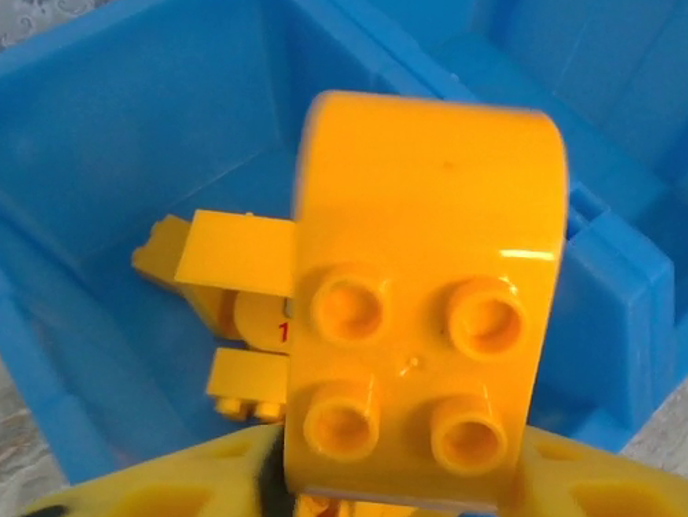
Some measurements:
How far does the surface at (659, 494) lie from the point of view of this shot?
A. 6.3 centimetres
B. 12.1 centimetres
A.
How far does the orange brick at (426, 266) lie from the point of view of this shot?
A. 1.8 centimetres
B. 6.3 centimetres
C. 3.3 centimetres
B.
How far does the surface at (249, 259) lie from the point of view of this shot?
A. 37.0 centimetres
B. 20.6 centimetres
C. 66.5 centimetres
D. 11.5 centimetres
B.
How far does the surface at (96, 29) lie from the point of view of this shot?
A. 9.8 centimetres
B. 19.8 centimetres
B.
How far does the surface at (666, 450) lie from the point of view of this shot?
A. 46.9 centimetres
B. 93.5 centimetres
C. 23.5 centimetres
C.
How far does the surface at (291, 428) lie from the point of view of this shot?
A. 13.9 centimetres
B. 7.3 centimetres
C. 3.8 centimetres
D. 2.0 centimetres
B.
